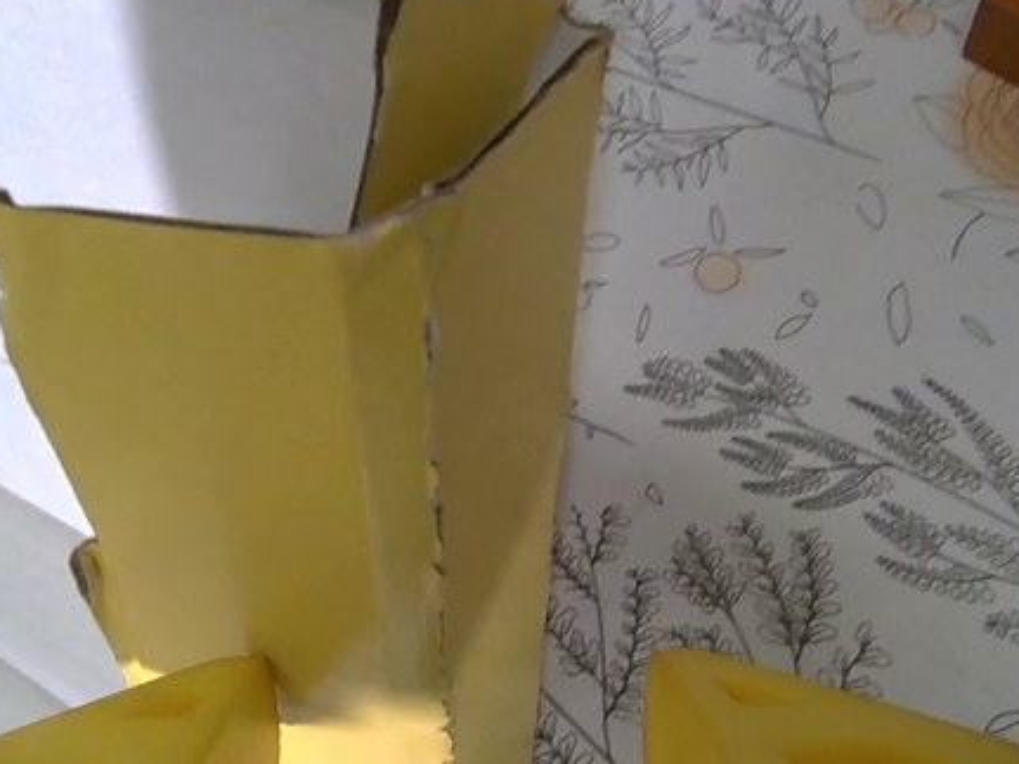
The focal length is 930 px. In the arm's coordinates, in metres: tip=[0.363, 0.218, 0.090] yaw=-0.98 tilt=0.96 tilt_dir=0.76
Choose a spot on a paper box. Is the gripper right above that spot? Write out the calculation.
Paper box: pixel (344, 441)
Going straight down, the gripper lands at: (460, 698)
Gap right in the picture: about -0.001 m
Gap up in the picture: about 0.014 m
Picture right, in the arm's axes = (cos(yaw), sin(yaw)) = (cos(-0.98), sin(-0.98)) = (0.557, -0.830)
Picture up, in the arm's axes = (-sin(yaw), cos(yaw)) = (0.830, 0.557)
Move = gap right * picture right + gap up * picture up = -0.001 * (0.557, -0.830) + 0.014 * (0.830, 0.557) = (0.011, 0.009) m
New position = tip + move = (0.363, 0.218) + (0.011, 0.009) = (0.374, 0.227) m
Distance to move = sqrt(0.011^2 + 0.009^2) = 0.014 m
Lined up (within 0.02 m)? 0.014 < 0.02, so yes
